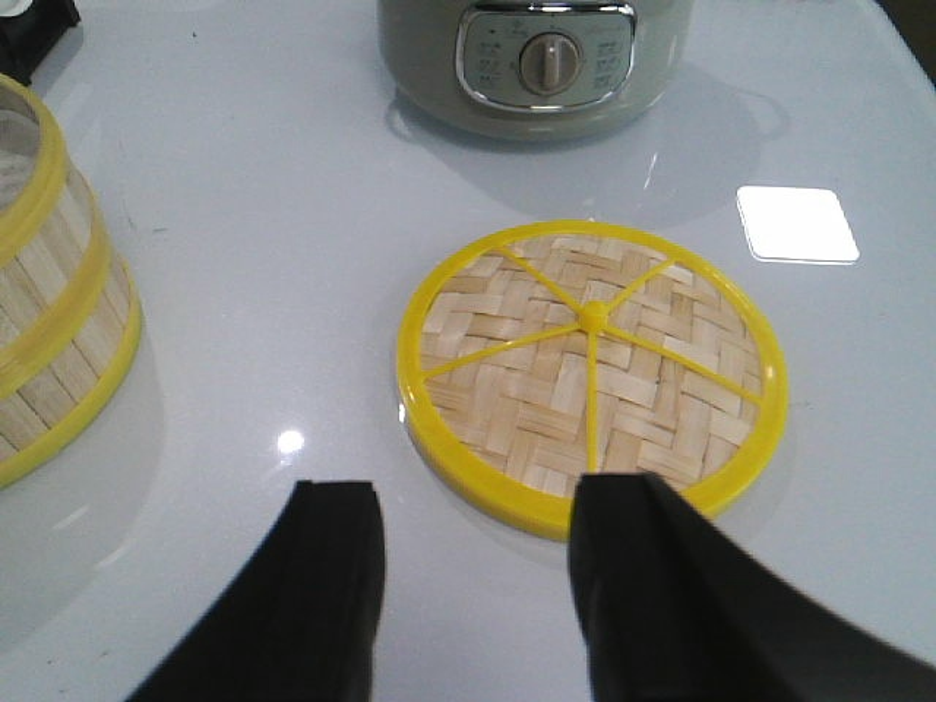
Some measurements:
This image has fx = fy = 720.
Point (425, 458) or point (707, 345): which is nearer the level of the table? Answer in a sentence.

Point (425, 458) is lower.

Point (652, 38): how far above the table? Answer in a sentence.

Its height is 85 millimetres.

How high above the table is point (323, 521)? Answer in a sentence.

Its height is 251 millimetres.

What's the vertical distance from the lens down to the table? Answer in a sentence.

The camera is at 343 millimetres.

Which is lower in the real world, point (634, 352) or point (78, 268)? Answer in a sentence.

It's point (634, 352).

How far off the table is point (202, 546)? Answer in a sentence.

Its height is 0 millimetres.

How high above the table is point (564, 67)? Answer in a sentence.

It's 83 millimetres up.

